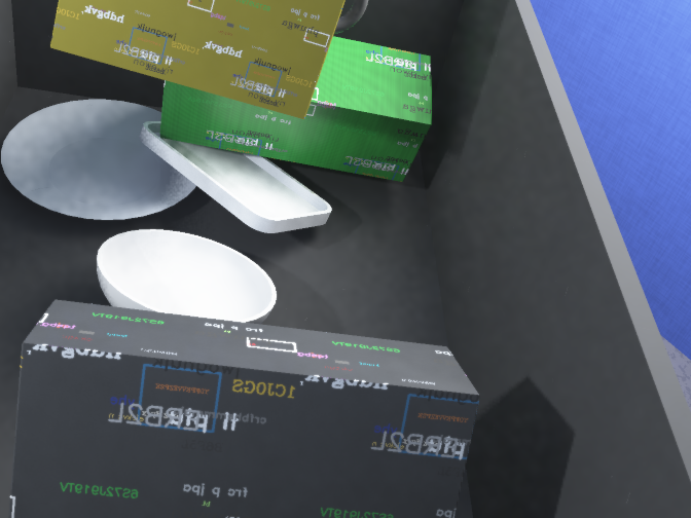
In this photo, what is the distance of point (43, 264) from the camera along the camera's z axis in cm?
62.2

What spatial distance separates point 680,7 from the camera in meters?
0.909

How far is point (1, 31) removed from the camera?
0.701 m

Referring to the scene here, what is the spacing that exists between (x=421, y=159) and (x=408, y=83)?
136 millimetres

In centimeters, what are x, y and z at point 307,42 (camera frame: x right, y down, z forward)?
(-2.3, -13.0, 51.5)

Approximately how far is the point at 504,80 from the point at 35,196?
35.7 cm

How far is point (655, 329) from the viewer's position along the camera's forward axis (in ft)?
1.218

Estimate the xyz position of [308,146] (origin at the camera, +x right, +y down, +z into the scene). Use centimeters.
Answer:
(-3.0, -9.2, 69.9)

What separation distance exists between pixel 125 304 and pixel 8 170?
0.214 metres

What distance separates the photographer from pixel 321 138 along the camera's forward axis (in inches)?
27.14

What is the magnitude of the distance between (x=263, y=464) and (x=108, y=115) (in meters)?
0.459

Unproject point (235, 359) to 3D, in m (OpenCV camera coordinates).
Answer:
(-0.048, 0.044, 0.378)

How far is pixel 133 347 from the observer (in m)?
0.371

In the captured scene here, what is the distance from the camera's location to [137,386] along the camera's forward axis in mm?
366

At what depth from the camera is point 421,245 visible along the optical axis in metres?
0.723

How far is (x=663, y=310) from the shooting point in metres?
1.043

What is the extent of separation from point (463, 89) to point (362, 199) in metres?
0.129
